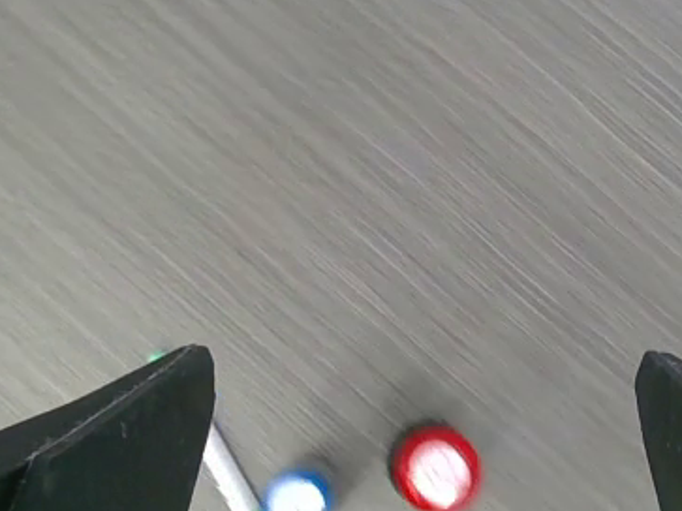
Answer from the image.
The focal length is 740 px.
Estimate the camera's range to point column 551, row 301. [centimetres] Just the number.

38.4

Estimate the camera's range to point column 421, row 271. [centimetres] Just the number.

39.0

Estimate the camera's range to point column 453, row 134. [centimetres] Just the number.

40.5

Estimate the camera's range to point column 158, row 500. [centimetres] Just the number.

12.4

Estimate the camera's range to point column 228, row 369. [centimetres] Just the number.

38.2

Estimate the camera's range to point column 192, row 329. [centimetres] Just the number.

38.7

